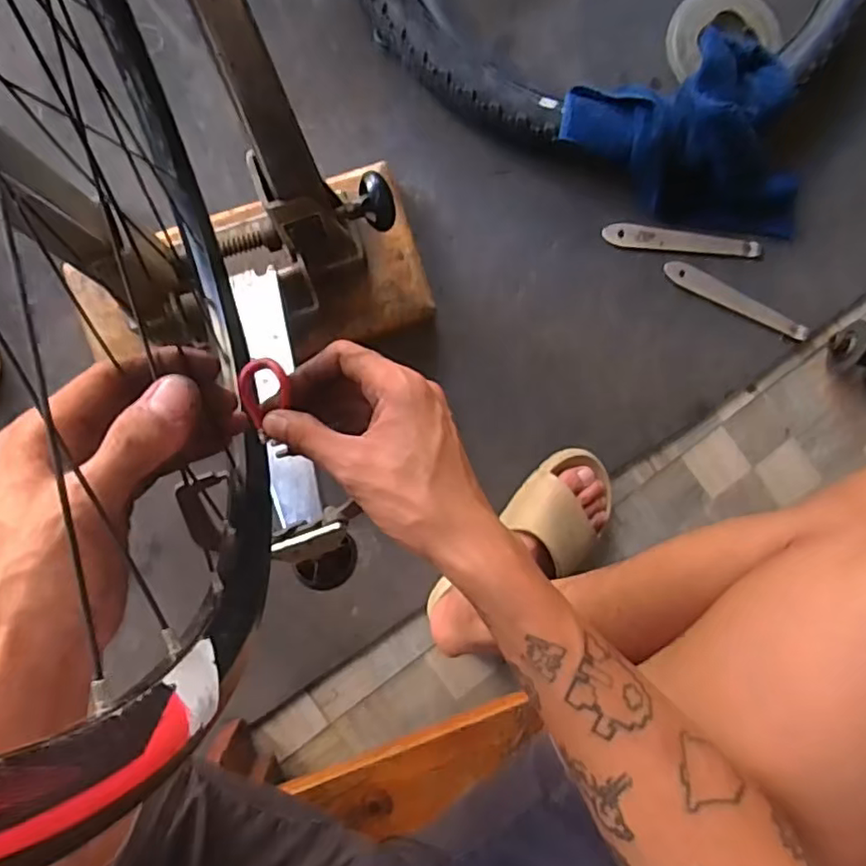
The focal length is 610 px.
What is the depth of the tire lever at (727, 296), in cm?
75.5
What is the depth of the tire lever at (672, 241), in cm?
75.5
